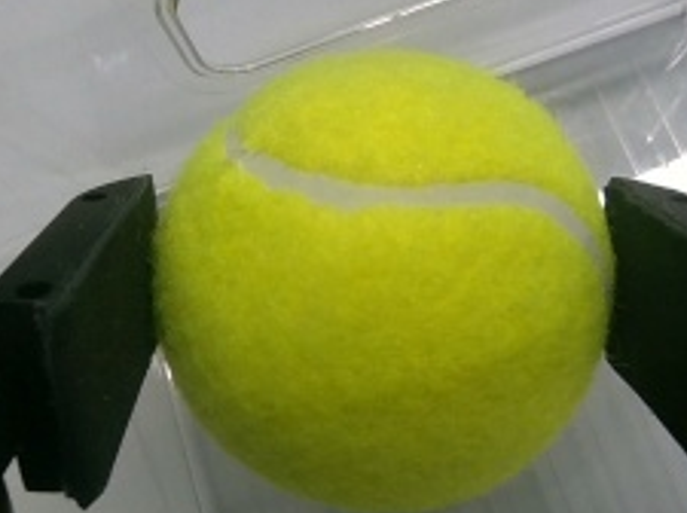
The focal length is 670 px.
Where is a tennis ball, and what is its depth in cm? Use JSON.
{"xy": [386, 267], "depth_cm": 6.4}
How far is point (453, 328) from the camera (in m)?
0.066
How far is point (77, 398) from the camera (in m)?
0.073
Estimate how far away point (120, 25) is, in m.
0.165
